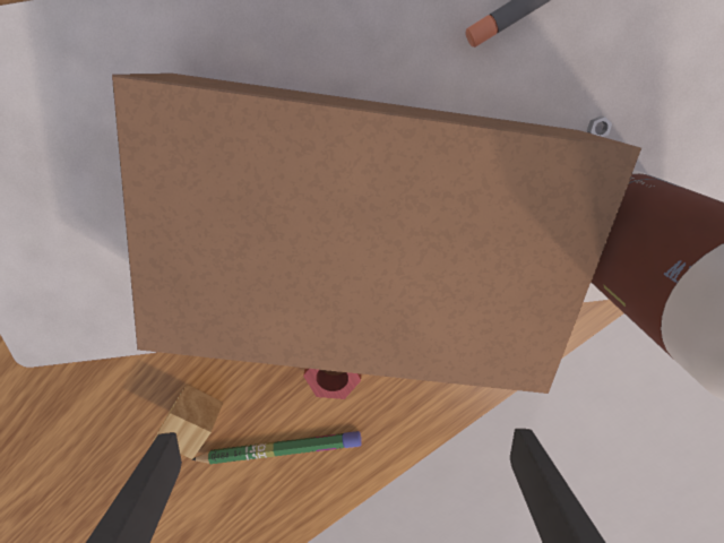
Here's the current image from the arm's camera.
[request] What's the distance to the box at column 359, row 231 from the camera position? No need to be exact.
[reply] The depth is 20 centimetres.
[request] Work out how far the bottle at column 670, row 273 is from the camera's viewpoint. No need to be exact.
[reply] The camera is 16 centimetres from the bottle at column 670, row 273.
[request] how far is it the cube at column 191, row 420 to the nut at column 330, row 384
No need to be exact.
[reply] Best guess: 9 centimetres.
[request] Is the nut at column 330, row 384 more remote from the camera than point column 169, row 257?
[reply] Yes
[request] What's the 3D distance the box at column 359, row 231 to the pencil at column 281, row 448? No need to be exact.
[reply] 20 centimetres
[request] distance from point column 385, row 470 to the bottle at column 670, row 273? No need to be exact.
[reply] approx 25 centimetres
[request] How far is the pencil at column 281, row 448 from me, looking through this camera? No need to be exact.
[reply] 32 centimetres.
